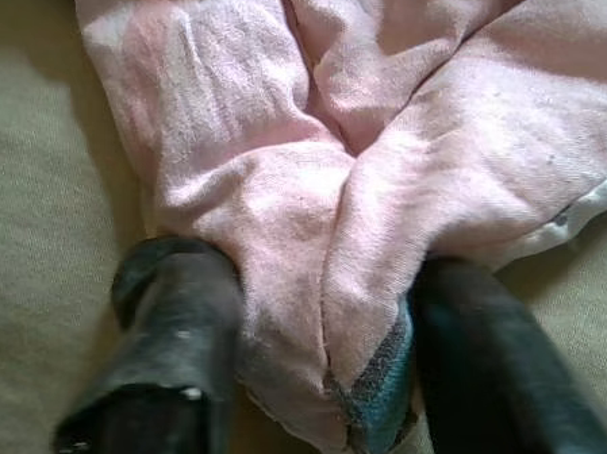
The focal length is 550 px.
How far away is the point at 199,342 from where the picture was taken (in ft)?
0.210

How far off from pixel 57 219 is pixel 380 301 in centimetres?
7.7

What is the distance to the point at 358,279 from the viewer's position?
0.085 m

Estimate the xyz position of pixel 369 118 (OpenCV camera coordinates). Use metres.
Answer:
(0.012, -0.021, 0.104)

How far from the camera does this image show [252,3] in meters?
0.111

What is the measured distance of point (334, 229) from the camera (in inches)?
3.75

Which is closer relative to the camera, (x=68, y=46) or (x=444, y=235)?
(x=444, y=235)

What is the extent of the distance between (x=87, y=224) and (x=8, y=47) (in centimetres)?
5.0

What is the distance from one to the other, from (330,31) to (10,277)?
0.088m

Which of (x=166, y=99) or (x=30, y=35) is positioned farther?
(x=30, y=35)

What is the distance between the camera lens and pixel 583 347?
9.9 cm

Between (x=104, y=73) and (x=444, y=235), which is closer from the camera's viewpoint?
(x=444, y=235)

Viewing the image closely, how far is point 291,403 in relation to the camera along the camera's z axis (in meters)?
0.091

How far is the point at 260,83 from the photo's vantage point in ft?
0.341

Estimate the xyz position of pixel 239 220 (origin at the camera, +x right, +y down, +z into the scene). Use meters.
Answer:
(-0.012, -0.001, 0.101)

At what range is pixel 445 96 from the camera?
0.372 feet

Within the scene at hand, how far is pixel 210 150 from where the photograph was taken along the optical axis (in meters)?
0.101

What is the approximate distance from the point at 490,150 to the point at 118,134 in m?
0.077

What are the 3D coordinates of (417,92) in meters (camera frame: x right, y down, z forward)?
(0.022, -0.026, 0.105)

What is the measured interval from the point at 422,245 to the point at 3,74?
0.106 metres

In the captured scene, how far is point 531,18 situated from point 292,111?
5.6 centimetres
